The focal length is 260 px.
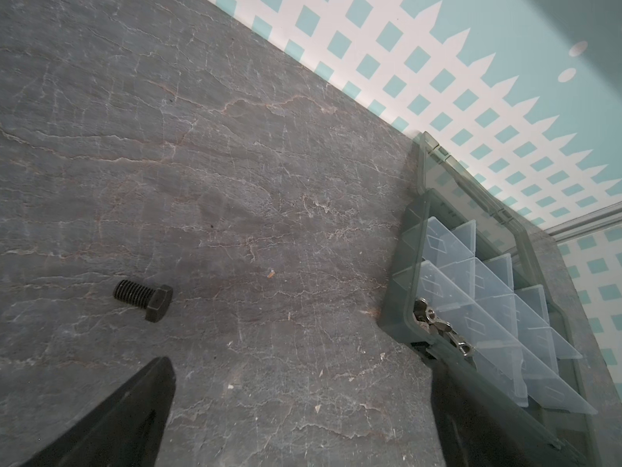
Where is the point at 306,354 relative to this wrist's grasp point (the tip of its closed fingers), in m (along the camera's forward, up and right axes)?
(0.140, -0.052, 0.000)

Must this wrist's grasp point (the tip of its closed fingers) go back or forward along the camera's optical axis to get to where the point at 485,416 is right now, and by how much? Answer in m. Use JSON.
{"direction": "back", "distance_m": 0.021}

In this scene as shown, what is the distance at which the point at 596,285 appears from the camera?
633 millimetres

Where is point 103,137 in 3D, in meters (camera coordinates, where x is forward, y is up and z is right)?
(0.214, 0.077, -0.178)

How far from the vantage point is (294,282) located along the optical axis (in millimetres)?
256

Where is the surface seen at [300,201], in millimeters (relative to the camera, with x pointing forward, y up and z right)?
(299, 35, -13)

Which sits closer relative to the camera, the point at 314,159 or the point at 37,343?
the point at 37,343

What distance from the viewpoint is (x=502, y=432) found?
6.9 cm

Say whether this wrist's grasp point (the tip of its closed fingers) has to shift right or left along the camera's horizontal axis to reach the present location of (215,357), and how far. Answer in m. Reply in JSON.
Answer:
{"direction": "left", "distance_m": 0.068}

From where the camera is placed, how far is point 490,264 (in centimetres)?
39.8

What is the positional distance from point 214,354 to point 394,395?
0.596 feet

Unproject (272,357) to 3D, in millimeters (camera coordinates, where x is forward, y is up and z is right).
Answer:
(218, -96, -32)

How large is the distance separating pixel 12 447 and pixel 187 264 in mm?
126

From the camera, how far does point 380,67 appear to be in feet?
1.460

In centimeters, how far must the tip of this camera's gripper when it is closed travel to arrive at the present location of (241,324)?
13.3

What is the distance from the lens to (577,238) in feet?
2.271

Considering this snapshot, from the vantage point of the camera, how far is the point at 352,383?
247mm

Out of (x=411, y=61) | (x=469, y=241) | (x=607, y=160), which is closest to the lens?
(x=469, y=241)

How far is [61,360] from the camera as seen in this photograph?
0.504ft

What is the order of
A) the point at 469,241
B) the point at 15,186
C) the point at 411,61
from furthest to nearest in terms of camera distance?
the point at 411,61, the point at 469,241, the point at 15,186

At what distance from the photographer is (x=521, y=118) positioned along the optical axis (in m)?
0.493

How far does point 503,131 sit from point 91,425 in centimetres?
66.3

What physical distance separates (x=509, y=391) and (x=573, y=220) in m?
0.623

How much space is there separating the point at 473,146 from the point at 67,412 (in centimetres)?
67.9

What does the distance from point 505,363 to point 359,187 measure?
0.828 ft

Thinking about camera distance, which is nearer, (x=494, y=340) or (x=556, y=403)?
(x=494, y=340)

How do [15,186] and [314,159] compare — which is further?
[314,159]
